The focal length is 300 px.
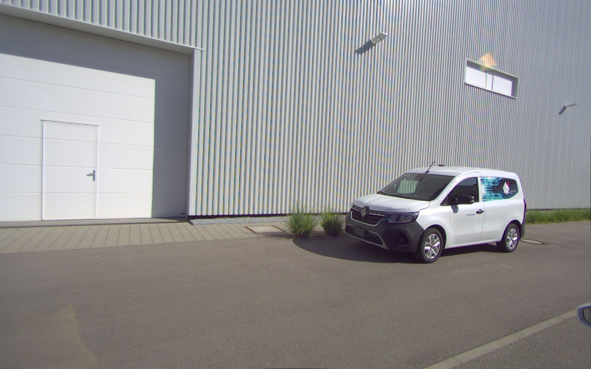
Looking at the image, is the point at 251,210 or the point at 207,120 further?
the point at 251,210

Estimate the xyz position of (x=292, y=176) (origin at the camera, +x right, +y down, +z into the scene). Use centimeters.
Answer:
(-17, -32, 950)

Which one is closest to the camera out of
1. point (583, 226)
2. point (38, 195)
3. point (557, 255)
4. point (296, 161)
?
point (557, 255)

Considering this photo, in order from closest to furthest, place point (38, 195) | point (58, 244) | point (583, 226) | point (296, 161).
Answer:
point (58, 244) < point (38, 195) < point (296, 161) < point (583, 226)

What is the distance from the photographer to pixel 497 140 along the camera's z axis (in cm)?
1494

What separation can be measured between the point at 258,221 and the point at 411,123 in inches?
293

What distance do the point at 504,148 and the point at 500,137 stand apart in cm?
67

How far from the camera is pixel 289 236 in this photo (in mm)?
6820

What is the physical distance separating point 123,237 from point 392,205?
5207mm

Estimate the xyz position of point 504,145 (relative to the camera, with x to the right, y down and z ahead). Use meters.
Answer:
(10.46, -2.01, 15.30)

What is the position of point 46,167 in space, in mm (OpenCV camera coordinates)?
(-5859, -439, 7071)

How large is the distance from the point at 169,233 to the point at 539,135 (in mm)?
19610

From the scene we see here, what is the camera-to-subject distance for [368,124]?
10928 mm

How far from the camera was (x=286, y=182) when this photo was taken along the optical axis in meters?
9.42

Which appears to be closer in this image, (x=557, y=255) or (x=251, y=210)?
(x=557, y=255)

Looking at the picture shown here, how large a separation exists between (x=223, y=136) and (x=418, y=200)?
5365 mm

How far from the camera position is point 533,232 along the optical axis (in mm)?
9293

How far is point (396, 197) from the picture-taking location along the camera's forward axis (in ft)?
19.5

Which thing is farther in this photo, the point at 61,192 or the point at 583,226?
the point at 583,226

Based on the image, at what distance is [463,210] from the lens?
5.93 m

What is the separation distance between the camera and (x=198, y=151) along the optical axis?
8.09m

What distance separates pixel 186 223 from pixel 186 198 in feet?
2.93

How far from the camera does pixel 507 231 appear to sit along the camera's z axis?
690 centimetres
